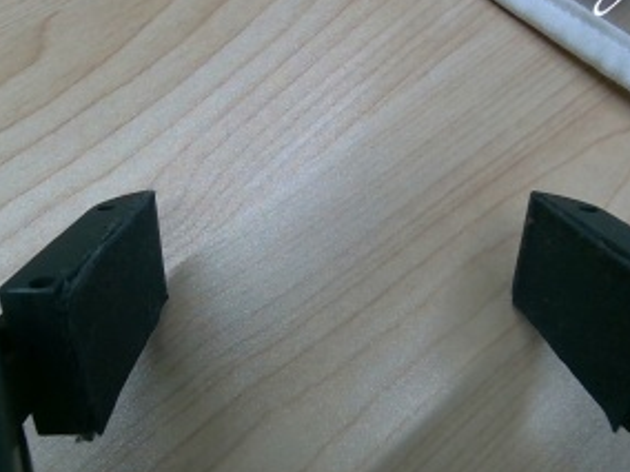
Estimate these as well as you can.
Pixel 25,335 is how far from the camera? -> Maybe 6.3 cm.
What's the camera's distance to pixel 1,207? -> About 11.0 cm.
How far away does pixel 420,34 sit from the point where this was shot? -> 13.4 cm from the camera.
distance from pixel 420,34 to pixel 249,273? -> approx 8.3 cm
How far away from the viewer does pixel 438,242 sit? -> Depth: 10.9 cm.
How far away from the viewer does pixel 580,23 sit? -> About 12.7 cm from the camera.
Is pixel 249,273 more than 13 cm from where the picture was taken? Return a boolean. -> false
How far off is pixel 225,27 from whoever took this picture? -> The depth is 13.4 cm.
